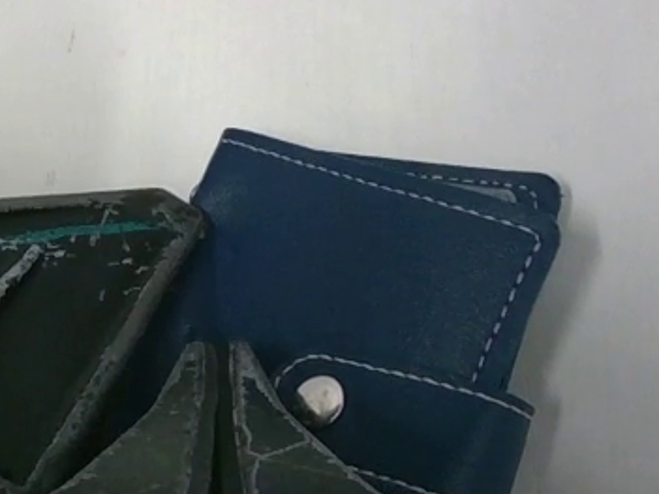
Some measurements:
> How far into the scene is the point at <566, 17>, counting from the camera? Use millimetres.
I'd say 156 mm.
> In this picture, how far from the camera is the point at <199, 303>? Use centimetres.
Estimated at 16.0 cm.
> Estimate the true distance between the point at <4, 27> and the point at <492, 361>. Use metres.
Best guess: 0.167 m.
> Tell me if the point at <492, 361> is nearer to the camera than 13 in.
Yes.
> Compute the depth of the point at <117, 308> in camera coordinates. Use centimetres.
It's 14.1 cm away.
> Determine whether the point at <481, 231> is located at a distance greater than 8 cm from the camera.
Yes.
